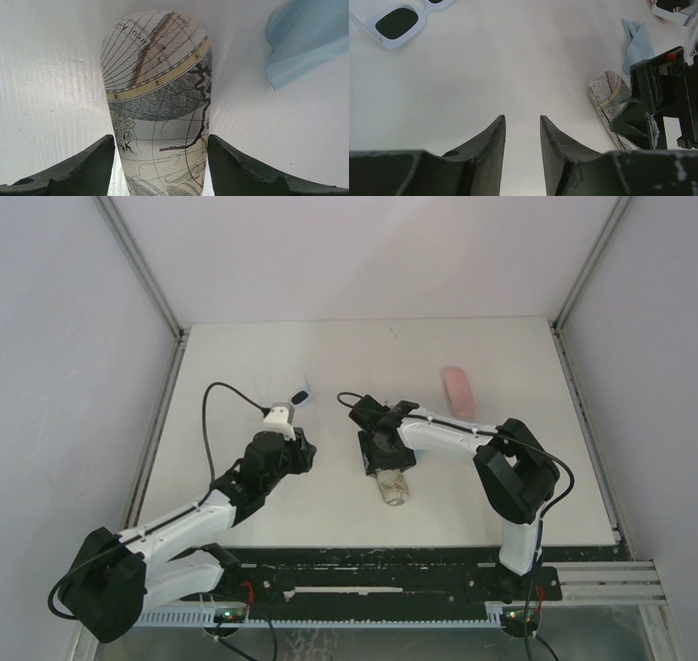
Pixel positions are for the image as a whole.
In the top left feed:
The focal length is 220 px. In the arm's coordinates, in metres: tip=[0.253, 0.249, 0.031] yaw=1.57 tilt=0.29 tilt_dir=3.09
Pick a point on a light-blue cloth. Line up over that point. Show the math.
Light-blue cloth: at (318, 33)
Where the gripper would land: (160, 138)
Error right in the image: about 0.086 m
Error up in the image: about 0.069 m
Image right, in the arm's axes = (cos(yaw), sin(yaw)) = (cos(1.57), sin(1.57)) = (0.001, 1.000)
Image up, in the arm's axes = (-sin(yaw), cos(yaw)) = (-1.000, 0.001)
Move = error right * image right + error up * image up = 0.086 * (0.001, 1.000) + 0.069 * (-1.000, 0.001) = (-0.069, 0.086) m
Goal = tip + move = (0.253, 0.249) + (-0.069, 0.086) = (0.184, 0.335) m
Length of the move = sqrt((-0.069)^2 + 0.086^2) = 0.110 m
Lined up before the move (within 0.02 m)? 0.110 >= 0.02, so no
